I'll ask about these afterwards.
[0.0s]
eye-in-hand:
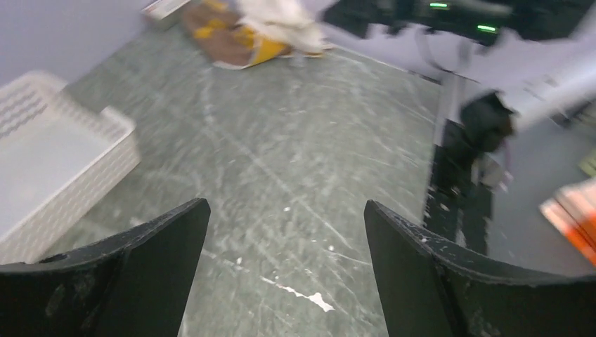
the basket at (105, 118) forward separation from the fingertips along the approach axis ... 271 mm
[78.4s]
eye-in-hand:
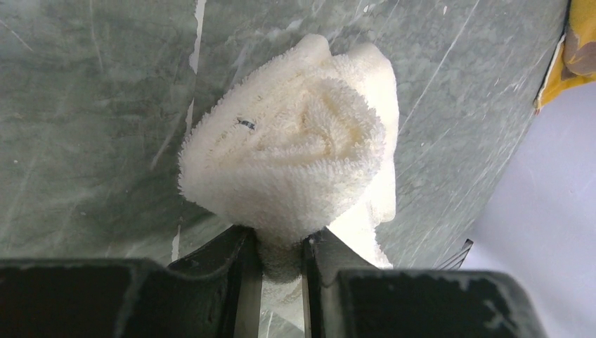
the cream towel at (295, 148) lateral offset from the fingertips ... Right: 6 mm
